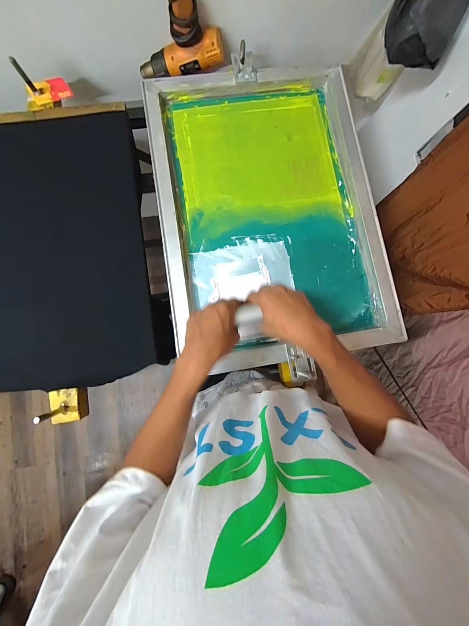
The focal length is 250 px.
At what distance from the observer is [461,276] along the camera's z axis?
56.5 cm

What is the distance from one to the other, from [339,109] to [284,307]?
54.9 cm

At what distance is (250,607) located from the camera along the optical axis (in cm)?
14.4

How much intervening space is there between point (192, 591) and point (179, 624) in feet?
0.046

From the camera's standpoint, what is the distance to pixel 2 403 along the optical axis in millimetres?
1245

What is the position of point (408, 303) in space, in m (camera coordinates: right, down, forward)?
(0.484, -0.026, 0.694)

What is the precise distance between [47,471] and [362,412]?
1572 mm

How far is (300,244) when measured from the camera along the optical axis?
558 millimetres

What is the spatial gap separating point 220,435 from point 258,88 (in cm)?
73.2

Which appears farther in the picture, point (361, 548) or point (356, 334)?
point (356, 334)

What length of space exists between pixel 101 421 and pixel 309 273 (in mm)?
1301

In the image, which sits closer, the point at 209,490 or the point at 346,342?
the point at 209,490

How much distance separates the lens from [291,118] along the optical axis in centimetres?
59.5

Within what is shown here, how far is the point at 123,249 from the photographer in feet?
1.962

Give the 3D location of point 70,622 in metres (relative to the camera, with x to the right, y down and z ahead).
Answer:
(-0.120, 0.228, 0.183)

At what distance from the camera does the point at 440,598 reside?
0.471ft

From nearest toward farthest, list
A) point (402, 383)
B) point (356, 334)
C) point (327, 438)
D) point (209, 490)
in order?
point (209, 490) → point (327, 438) → point (356, 334) → point (402, 383)

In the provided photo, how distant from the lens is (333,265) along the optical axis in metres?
0.550

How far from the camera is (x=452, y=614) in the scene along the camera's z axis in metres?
0.139

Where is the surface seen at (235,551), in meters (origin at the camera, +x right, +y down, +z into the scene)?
(0.001, 0.163, 0.170)

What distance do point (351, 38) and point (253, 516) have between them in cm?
103.7

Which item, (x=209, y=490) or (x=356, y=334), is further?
(x=356, y=334)

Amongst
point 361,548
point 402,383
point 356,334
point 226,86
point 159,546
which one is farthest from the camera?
point 402,383
